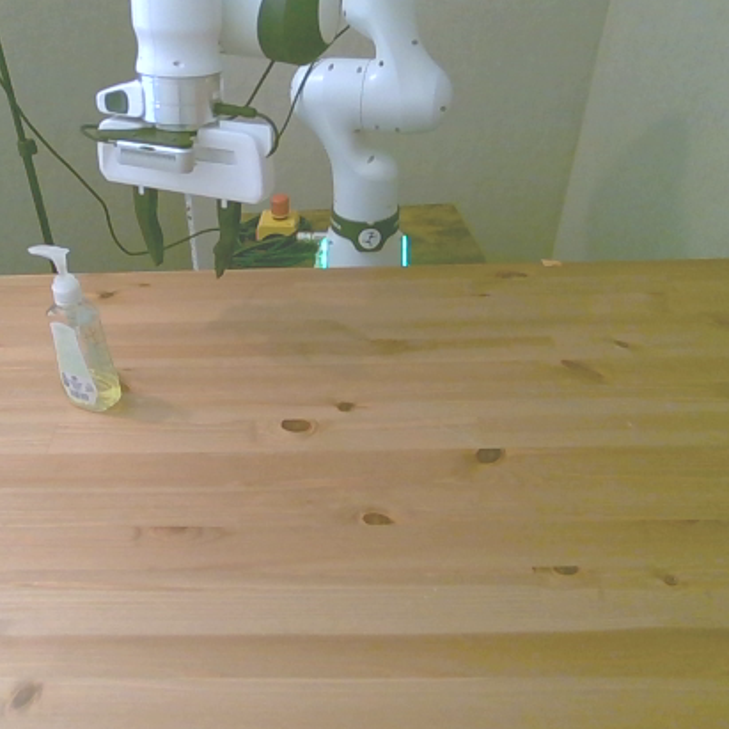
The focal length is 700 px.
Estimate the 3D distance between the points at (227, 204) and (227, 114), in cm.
9.4
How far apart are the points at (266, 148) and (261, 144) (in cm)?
0.6
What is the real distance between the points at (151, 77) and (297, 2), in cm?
15.5
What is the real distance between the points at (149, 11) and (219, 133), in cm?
12.8
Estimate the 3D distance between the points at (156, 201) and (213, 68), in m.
0.176
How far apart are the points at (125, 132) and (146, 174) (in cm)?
4.9
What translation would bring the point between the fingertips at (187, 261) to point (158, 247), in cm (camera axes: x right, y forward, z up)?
-3.5, 1.2, 1.8
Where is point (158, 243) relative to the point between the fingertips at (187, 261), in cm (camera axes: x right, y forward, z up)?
-3.5, 1.0, 2.2
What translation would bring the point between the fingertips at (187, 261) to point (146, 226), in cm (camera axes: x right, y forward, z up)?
-4.5, -1.4, 3.9
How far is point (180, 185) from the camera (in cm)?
74.8
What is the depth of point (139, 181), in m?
0.770
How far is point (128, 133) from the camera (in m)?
0.748
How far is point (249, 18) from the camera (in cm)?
68.6
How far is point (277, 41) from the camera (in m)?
0.685
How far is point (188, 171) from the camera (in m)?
0.735
